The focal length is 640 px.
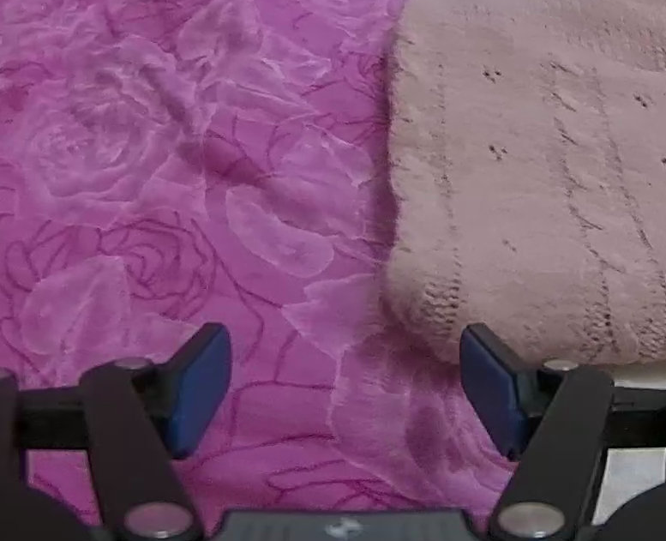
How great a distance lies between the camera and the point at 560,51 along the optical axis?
0.28 m

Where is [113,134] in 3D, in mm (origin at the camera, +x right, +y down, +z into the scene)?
(-100, -60, 272)

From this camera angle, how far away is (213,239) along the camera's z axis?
0.23 metres

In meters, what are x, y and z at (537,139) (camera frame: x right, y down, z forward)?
(0.084, -0.052, 0.247)

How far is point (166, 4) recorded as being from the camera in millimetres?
319

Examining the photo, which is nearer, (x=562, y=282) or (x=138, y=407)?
(x=138, y=407)

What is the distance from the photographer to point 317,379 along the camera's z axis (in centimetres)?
19.7

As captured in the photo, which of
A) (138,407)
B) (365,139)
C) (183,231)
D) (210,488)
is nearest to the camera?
(138,407)

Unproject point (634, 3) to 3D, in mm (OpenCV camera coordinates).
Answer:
(167, -142, 300)

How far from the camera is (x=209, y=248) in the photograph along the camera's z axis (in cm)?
23.2

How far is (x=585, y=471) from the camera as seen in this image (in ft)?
0.23

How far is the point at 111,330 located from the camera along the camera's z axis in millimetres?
215

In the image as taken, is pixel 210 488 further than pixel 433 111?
No

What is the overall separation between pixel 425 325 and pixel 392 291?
0.55 inches

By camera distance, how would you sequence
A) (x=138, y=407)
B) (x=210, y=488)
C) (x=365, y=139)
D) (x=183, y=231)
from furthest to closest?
(x=365, y=139) > (x=183, y=231) > (x=210, y=488) > (x=138, y=407)

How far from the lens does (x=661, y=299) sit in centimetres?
18.6

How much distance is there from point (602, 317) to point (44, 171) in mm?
233

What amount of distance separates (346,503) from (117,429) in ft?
0.36

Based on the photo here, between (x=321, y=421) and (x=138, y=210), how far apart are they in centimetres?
11.5

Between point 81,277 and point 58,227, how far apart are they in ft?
0.10

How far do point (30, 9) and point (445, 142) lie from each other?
0.27 m

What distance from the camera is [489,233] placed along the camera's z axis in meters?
0.21

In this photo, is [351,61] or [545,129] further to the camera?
[351,61]
